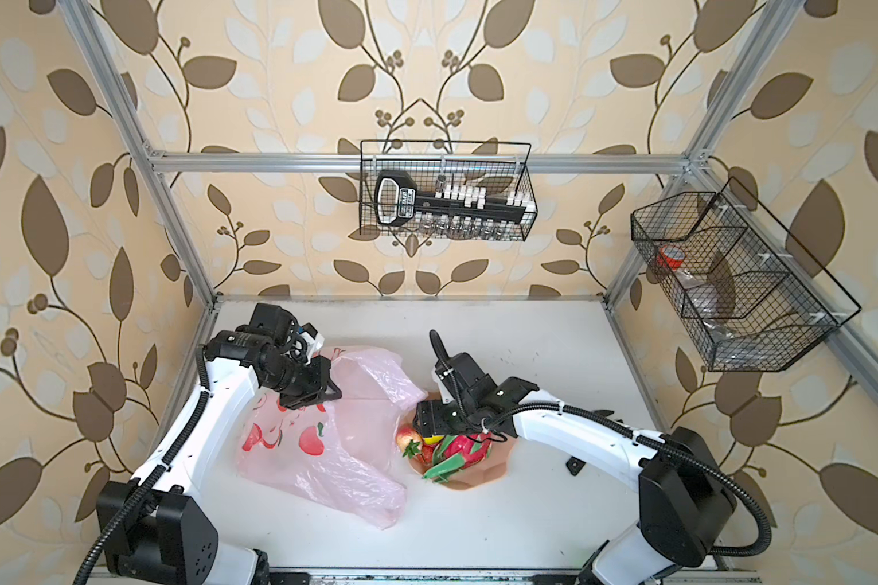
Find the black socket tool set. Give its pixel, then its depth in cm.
(449, 208), 85.7 cm
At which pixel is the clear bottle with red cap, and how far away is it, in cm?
(708, 299), 80.2 cm
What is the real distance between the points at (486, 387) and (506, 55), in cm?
61.6
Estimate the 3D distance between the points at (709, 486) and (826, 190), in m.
0.549
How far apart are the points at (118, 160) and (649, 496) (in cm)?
107.5
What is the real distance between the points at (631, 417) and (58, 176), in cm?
123.3
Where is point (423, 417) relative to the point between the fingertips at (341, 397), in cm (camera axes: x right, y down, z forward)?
15.2, 3.6, -0.1
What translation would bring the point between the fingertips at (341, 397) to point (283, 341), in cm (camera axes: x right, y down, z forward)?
-8.0, -10.5, -11.7
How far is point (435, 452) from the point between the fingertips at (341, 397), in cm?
23.8
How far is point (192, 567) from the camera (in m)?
0.433
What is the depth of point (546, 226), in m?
1.070
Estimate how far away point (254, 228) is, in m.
1.093
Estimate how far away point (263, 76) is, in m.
0.819
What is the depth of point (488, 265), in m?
1.180
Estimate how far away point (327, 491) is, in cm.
75.5
